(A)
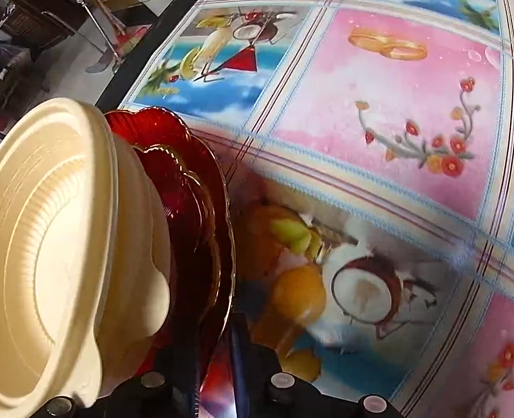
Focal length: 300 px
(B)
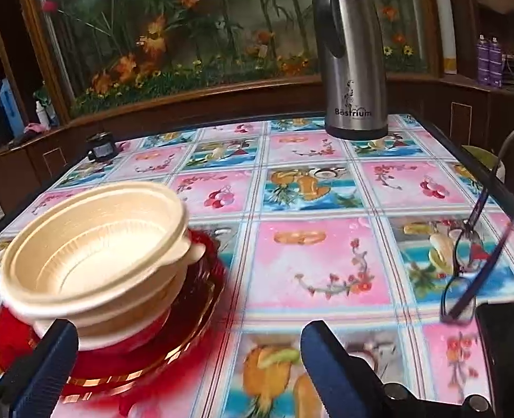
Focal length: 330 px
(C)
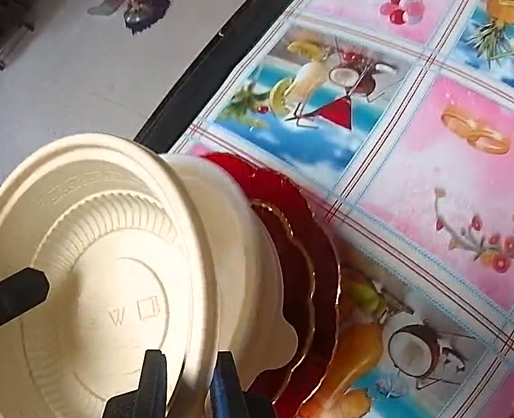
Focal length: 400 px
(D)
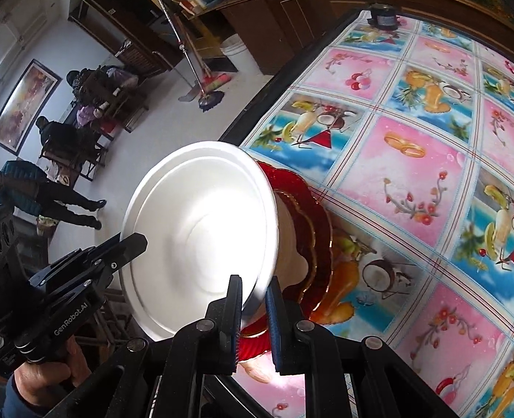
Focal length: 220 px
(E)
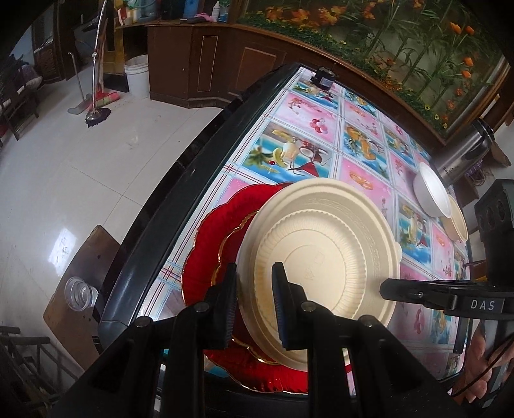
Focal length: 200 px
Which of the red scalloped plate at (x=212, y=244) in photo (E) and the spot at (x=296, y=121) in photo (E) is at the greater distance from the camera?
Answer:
spot at (x=296, y=121) in photo (E)
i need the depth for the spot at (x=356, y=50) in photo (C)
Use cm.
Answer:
31
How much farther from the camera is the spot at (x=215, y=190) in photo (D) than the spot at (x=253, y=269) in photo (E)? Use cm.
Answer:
6
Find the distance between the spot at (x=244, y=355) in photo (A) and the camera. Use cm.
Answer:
9
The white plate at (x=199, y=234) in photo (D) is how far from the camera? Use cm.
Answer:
18
